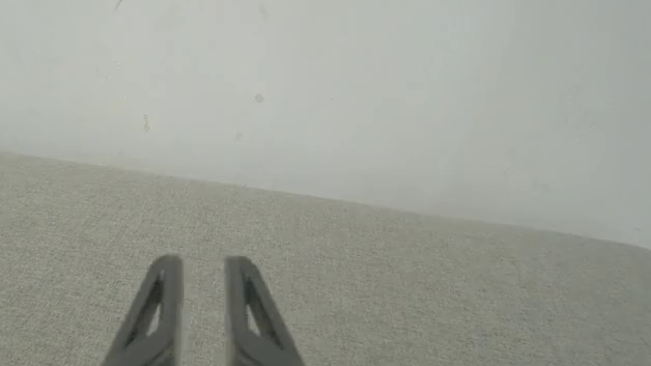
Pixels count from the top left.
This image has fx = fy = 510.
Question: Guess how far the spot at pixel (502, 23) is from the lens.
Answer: 53.2 cm

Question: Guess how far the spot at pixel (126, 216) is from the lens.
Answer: 37.9 cm

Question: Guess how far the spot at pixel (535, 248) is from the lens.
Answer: 48.3 cm

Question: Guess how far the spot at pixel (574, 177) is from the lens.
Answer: 62.5 cm

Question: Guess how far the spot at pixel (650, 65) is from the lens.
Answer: 56.0 cm

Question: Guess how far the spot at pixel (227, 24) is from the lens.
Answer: 52.0 cm

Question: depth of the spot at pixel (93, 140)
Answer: 58.1 cm

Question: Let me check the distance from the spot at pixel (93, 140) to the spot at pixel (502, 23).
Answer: 45.0 cm

